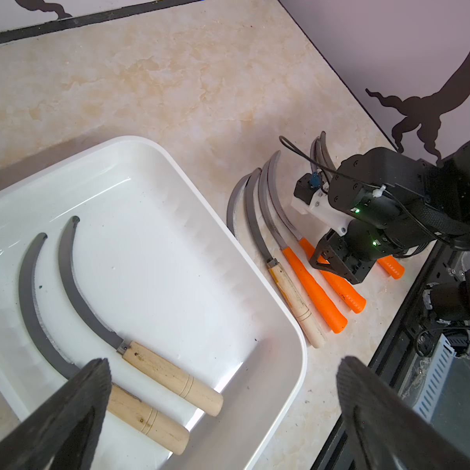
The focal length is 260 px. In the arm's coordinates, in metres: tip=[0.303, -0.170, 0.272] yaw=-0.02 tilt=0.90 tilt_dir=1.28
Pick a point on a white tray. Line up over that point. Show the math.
White tray: at (169, 281)
Spot straight below the gripper: (153, 349)
Gap right in the picture ≈ 0.013 m
Gap up in the picture ≈ 0.077 m
Picture right, in the arm's axes = (cos(yaw), sin(yaw)) = (cos(-0.02), sin(-0.02)) = (1.000, -0.020)
Picture up, in the arm's axes = (-sin(yaw), cos(yaw)) = (0.020, 1.000)
Move = gap right * picture right + gap up * picture up = 0.013 * (1.000, -0.020) + 0.077 * (0.020, 1.000) = (0.015, 0.077) m
Goal = tip + move = (0.303, -0.170) + (0.015, 0.077) = (0.318, -0.093) m
Distance to move = sqrt(0.015^2 + 0.077^2) = 0.078 m
Already lined up (within 0.02 m)? 0.078 >= 0.02, so no
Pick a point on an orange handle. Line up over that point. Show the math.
Orange handle: at (334, 319)
Spot straight below the gripper: (153, 349)
Gap right in the picture ≈ 0.267 m
Gap up in the picture ≈ 0.037 m
Picture right, in the arm's axes = (cos(yaw), sin(yaw)) = (cos(-0.02), sin(-0.02)) = (1.000, -0.020)
Picture up, in the arm's axes = (-sin(yaw), cos(yaw)) = (0.020, 1.000)
Move = gap right * picture right + gap up * picture up = 0.267 * (1.000, -0.020) + 0.037 * (0.020, 1.000) = (0.268, 0.032) m
Goal = tip + move = (0.303, -0.170) + (0.268, 0.032) = (0.571, -0.138) m
Distance to move = sqrt(0.268^2 + 0.032^2) = 0.270 m
Already lined up (within 0.02 m)? 0.270 >= 0.02, so no
